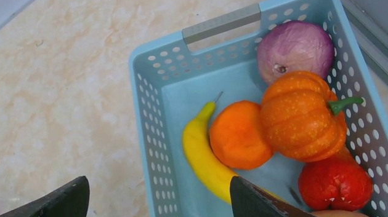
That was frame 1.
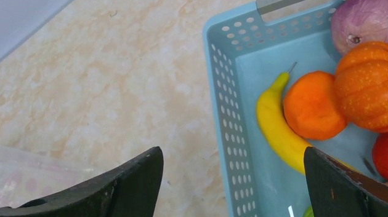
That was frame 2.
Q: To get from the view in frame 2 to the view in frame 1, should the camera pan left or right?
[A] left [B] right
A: [B]
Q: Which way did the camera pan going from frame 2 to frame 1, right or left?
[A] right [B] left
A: [A]
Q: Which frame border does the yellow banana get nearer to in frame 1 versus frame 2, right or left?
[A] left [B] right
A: [A]
